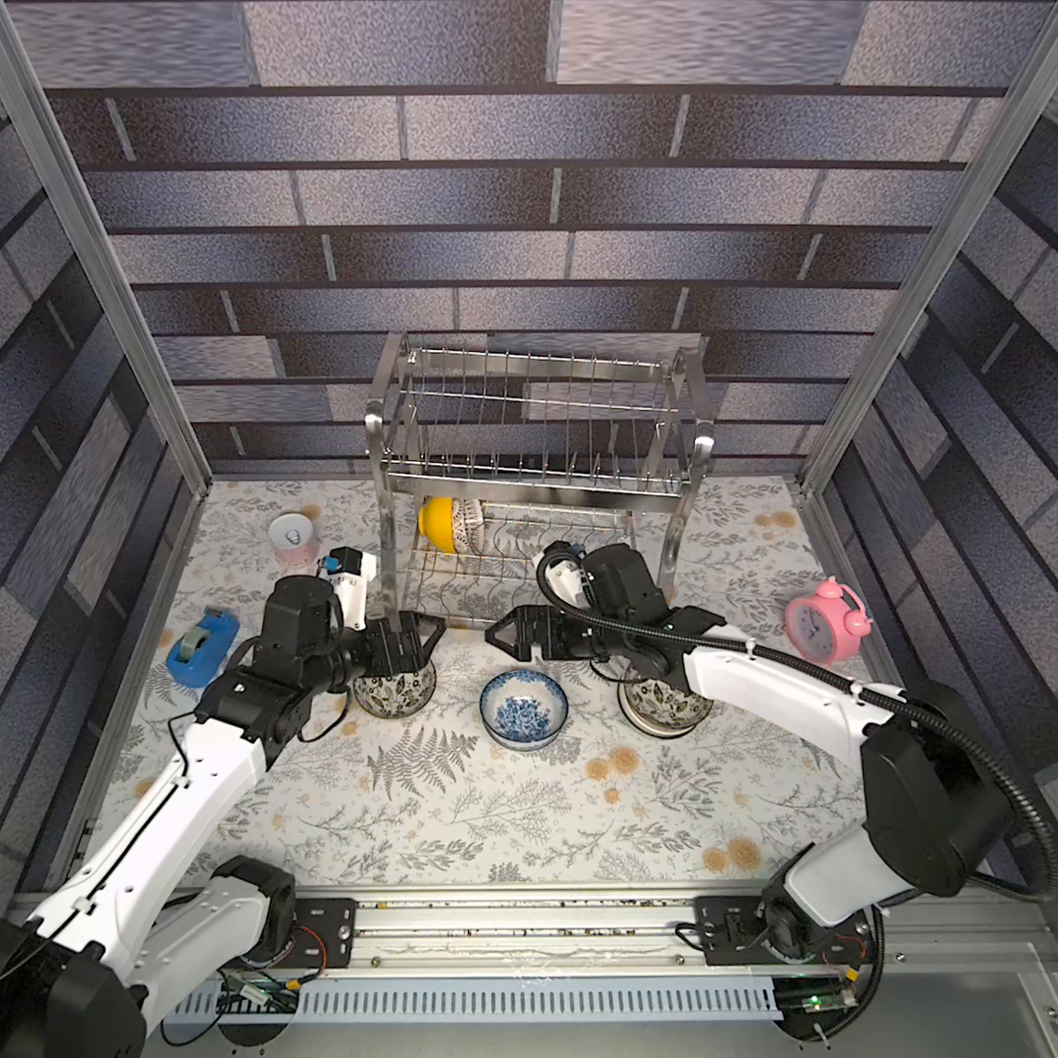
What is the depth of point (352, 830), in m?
0.833
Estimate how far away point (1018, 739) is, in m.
0.799
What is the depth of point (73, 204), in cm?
84.6
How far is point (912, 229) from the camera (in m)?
0.910
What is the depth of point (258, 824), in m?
0.836
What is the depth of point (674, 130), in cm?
82.5
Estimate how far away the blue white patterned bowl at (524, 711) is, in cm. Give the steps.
Actual size ≈ 12.0 cm
Opposite edges: (480, 711), (567, 711)
Size in pixels = 567 - 480 = 87 px
Focal length ≈ 640 px
Depth = focal length * actual size / size in pixels = 640 * 12.0 / 87 = 88.3 cm
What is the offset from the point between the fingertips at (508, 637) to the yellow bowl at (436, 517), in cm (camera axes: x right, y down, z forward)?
-10.6, -16.4, 17.7
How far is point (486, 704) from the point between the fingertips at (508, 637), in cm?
10.8
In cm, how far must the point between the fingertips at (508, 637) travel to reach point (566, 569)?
12.9
